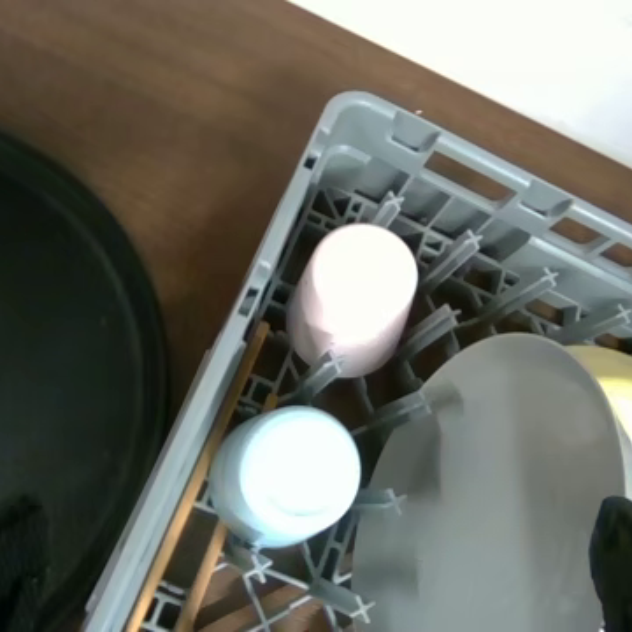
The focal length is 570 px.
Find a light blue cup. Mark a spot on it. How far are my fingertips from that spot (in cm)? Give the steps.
Where the fingertips would meet: pixel (316, 523), depth ~ 9.5 cm
Light blue cup: pixel (285, 474), depth ~ 25.5 cm
Ahead = object depth - fingertip depth = 25.5 - 9.5 = 16.0 cm
Right of the fingertips ~ -1.4 cm
Down from the fingertips ~ 3.7 cm
Distance = sqrt(ahead**2 + right**2 + down**2) = sqrt(16.0**2 + (-1.4)**2 + 3.7**2) = 16.5 cm
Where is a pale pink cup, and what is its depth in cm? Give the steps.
Location: (355, 294)
Opposite edges: (321, 365), (389, 230)
Apparent size = sqrt((389 - 321)**2 + (365 - 230)**2) = 151 px
Physical size ~ 8.2 cm
Depth = focal length * physical size / apparent size = 570 * 8.2 / 151 = 31.0 cm
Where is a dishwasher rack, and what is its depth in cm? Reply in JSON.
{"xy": [466, 176], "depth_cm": 39.9}
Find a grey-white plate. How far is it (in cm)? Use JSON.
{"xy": [499, 474], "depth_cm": 27.7}
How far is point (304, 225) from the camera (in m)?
0.399
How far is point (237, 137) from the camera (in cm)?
43.7
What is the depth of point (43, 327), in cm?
35.3
